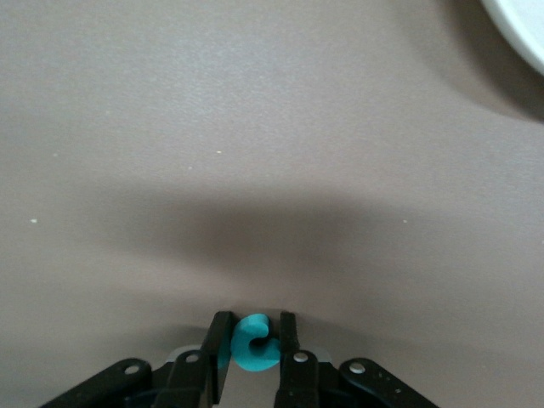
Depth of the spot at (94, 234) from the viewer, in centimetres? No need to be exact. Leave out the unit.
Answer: 15
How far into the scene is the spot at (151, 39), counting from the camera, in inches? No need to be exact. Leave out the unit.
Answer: 5
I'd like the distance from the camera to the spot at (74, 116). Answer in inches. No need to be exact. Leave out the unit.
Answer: 5
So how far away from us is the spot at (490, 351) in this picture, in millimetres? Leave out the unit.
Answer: 167
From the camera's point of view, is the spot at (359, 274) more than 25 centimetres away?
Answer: no
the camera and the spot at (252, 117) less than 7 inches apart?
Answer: yes
